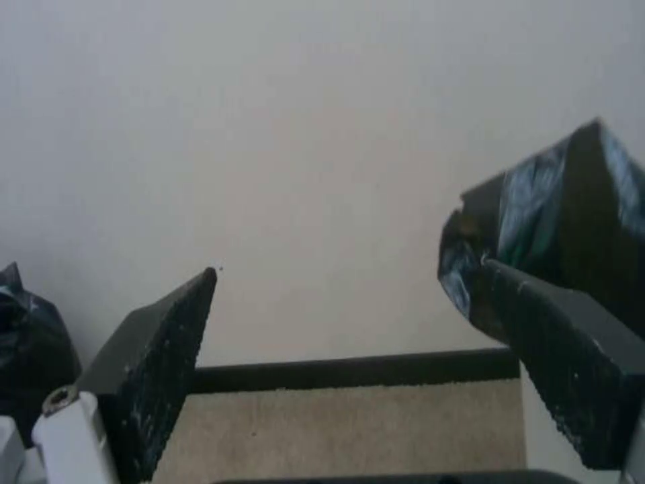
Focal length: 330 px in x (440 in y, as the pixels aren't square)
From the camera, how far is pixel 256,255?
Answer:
70.6 cm
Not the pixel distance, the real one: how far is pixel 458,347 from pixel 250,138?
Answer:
53.6 cm
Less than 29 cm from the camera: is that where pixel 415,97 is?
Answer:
no
